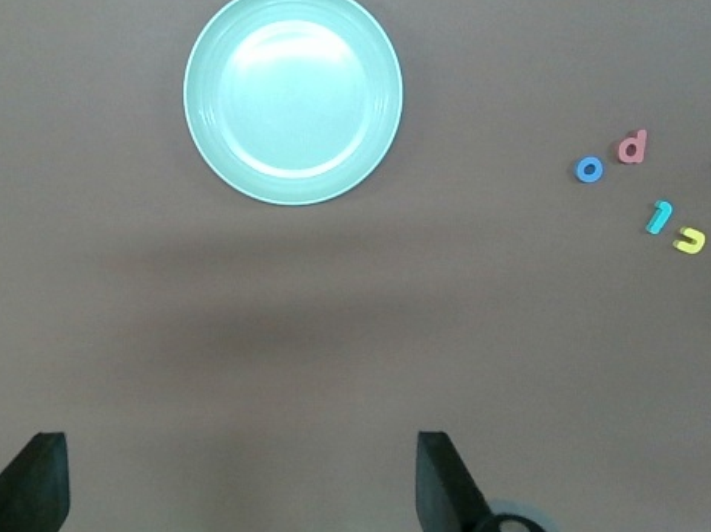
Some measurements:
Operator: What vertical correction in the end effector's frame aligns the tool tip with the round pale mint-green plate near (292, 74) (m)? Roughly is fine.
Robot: 0.17m up
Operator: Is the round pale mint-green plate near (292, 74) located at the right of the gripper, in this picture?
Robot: yes
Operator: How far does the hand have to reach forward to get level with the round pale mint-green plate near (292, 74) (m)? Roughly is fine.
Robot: ~0.40m
